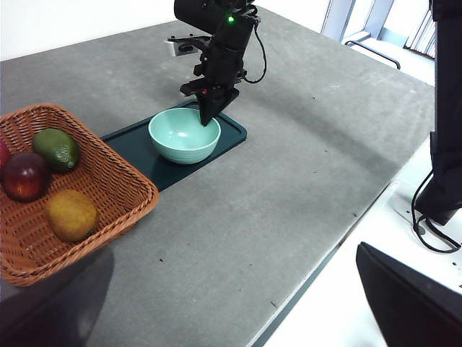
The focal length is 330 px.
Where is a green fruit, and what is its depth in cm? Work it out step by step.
Position in the image: (52, 144)
Edges: (41, 131), (74, 167)
Apparent size = √((74 − 41)² + (167 − 131)²) = 49 px
True size ≈ 7.3 cm
Depth = focal length × true size ÷ apparent size = 330 × 7.3 ÷ 49 = 49.2 cm
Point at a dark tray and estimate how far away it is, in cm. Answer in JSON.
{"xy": [131, 141], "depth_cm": 59.7}
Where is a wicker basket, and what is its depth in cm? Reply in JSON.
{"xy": [124, 195], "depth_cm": 47.7}
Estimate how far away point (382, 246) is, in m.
0.503
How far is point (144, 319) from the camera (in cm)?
38.6
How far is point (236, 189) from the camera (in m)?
0.551
